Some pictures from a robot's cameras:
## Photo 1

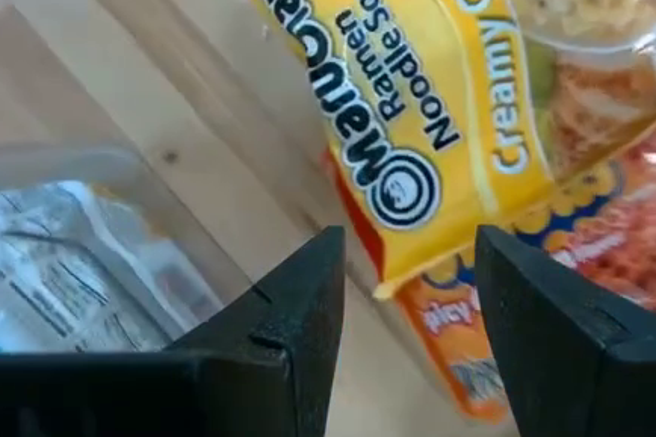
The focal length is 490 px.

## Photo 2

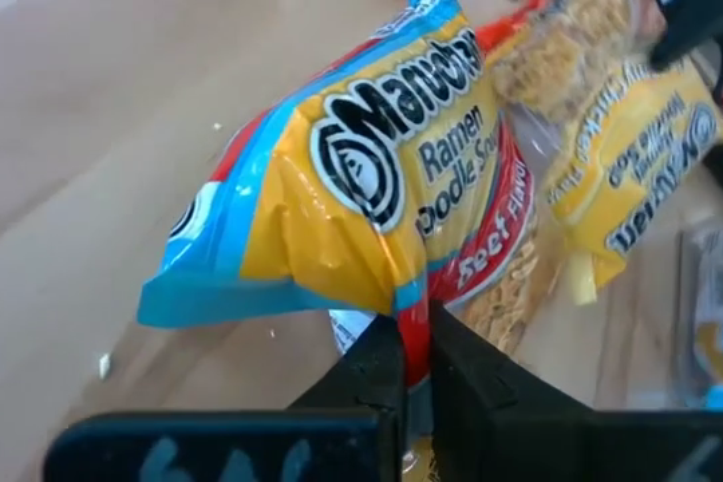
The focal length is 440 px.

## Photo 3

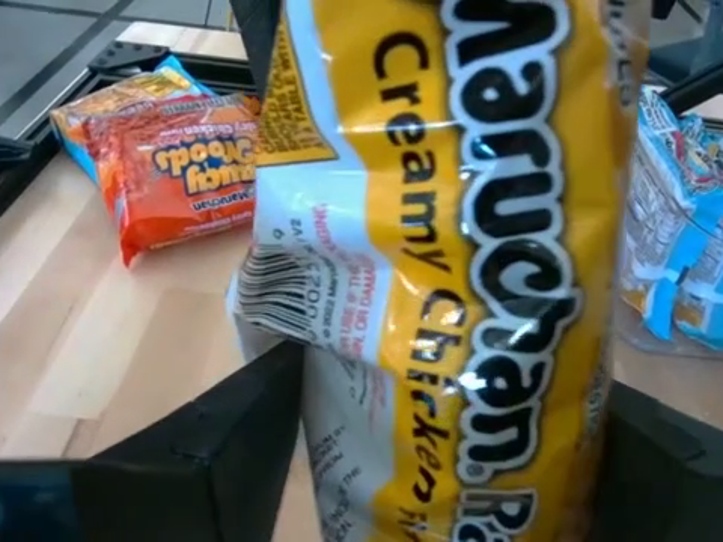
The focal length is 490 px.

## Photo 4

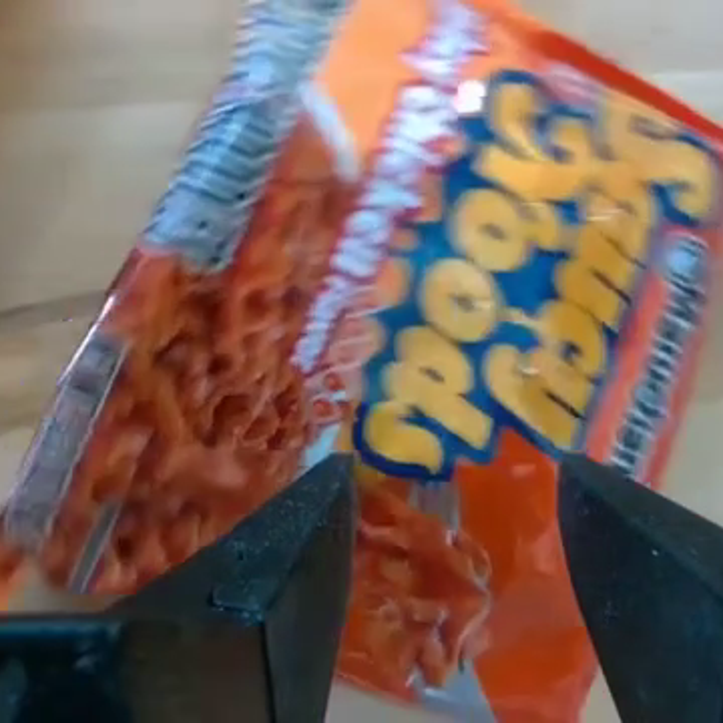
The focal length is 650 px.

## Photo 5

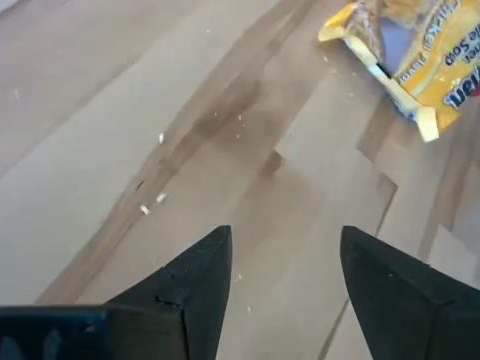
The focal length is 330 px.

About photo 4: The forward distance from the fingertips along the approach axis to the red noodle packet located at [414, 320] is 7 mm.
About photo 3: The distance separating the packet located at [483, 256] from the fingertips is 49 mm.
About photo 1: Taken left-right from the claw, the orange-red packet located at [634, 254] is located 72 mm to the right.
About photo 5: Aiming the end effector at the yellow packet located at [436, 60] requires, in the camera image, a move up.
